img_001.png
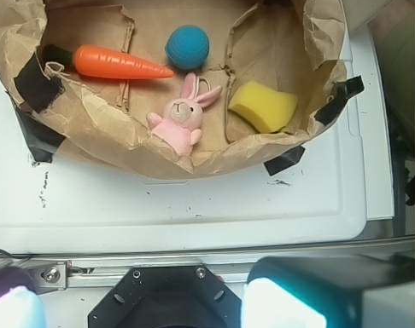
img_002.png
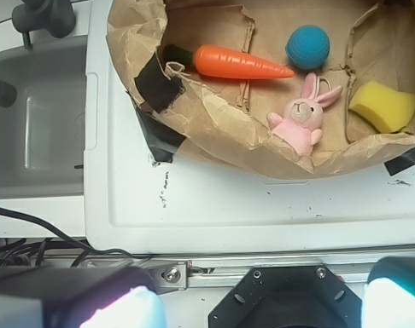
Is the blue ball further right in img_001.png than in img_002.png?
No.

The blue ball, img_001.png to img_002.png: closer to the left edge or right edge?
Right edge.

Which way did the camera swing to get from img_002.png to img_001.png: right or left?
Right.

